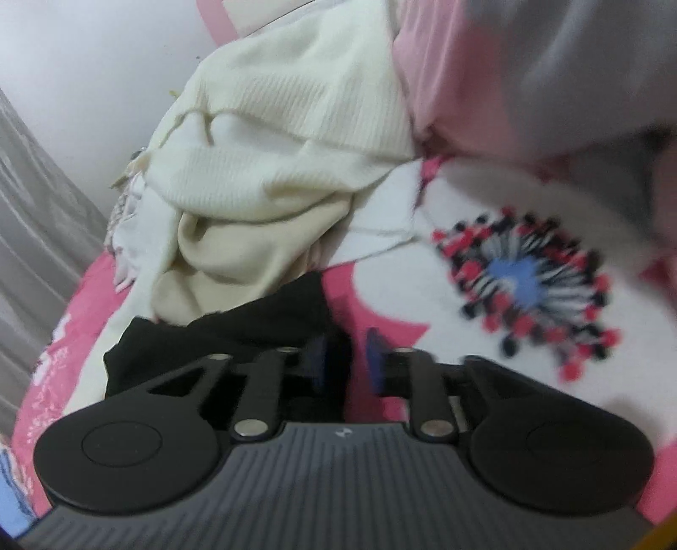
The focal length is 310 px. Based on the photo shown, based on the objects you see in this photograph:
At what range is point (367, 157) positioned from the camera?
0.243 metres

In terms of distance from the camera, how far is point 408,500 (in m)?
0.039

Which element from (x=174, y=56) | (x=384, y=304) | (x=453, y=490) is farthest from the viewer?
(x=174, y=56)

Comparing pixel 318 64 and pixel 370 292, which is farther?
pixel 318 64

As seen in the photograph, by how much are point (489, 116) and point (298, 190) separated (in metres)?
0.145

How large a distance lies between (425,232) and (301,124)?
14.1cm

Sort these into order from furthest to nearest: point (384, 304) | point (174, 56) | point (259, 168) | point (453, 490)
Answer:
point (174, 56) → point (259, 168) → point (384, 304) → point (453, 490)

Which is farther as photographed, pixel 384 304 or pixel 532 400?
pixel 384 304

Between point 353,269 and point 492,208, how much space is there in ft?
0.334

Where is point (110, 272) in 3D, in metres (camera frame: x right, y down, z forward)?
(-0.426, 0.018, 0.476)

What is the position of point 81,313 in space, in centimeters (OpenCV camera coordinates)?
(-46.5, 9.1, 42.4)

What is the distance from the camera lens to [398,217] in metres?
0.217

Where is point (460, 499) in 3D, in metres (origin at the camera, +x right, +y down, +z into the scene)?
(0.019, 0.038, 0.037)

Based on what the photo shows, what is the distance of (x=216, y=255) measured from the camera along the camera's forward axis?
0.747ft

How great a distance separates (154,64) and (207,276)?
1.464 m

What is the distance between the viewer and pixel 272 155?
23.7cm

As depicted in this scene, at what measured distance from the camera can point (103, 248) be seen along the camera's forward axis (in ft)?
3.975

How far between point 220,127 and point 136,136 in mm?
1462

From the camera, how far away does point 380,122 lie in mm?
233

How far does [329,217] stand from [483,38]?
6.44 inches

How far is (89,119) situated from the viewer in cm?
105.1

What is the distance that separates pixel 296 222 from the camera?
0.224m

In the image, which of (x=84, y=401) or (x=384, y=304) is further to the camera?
(x=84, y=401)
